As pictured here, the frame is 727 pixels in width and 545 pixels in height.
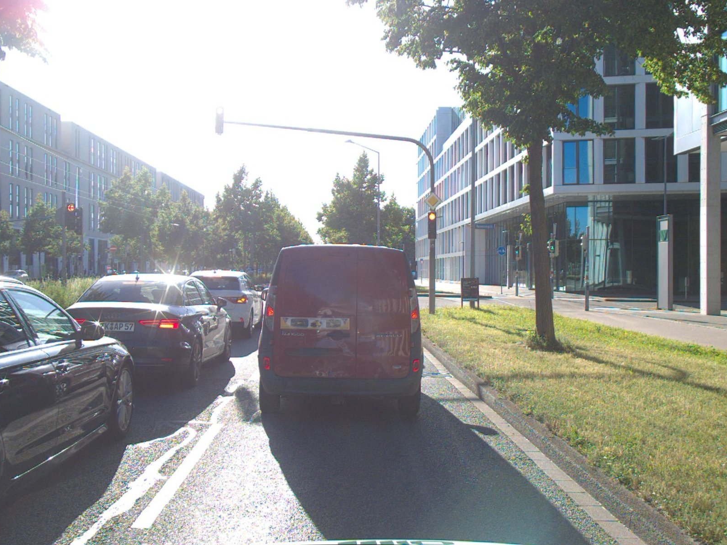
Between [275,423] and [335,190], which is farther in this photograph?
[335,190]

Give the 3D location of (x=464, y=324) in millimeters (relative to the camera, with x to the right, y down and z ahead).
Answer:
(2562, 1274, 18651)

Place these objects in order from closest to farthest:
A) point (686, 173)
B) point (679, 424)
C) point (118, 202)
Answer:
point (679, 424)
point (686, 173)
point (118, 202)

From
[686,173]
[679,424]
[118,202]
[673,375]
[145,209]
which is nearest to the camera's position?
[679,424]

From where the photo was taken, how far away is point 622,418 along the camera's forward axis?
695 centimetres

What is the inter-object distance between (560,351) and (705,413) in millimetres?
5777

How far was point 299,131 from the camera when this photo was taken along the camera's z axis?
23.5 metres

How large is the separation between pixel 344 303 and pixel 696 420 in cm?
363

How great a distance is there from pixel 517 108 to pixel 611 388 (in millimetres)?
6103

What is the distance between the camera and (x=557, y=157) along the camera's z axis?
49626 mm

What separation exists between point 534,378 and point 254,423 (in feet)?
13.2

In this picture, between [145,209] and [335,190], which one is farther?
[145,209]

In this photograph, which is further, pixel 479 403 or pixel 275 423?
pixel 479 403

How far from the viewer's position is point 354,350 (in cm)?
758

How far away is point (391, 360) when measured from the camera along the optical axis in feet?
24.6

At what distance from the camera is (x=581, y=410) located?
24.6ft

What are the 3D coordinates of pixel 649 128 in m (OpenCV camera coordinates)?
(18.82, -9.06, 48.50)

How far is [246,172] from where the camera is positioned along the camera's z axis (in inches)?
2725

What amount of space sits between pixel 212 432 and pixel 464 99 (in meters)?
9.65

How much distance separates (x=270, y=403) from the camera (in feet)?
25.5

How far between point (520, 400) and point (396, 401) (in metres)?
1.42

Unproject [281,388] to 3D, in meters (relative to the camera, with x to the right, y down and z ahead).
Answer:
(-0.82, 1.12, 7.43)

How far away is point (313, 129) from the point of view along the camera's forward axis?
2345cm
